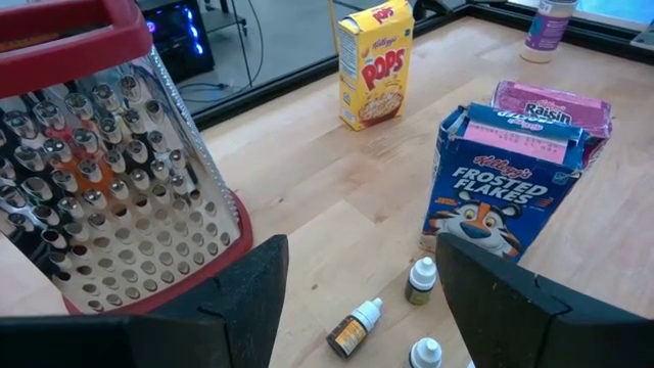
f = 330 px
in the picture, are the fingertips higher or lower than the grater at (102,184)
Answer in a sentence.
The fingertips are lower in the picture.
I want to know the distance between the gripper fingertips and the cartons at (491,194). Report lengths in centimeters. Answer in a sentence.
Measured at the fingertips, my distance to the cartons at (491,194) is 14 centimeters.
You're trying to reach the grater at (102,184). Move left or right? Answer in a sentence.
For alignment with the grater at (102,184), the direction of travel is left.
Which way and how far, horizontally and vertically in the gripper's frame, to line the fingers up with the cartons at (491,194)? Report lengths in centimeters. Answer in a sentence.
To center the cartons at (491,194) on the tool axis, the gripper moves 9 centimeters to the right and 2 centimeters down.
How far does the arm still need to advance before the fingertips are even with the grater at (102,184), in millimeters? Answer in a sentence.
The grater at (102,184) lies ahead of the gripper tips, along the gripper axis, by 79 millimeters.
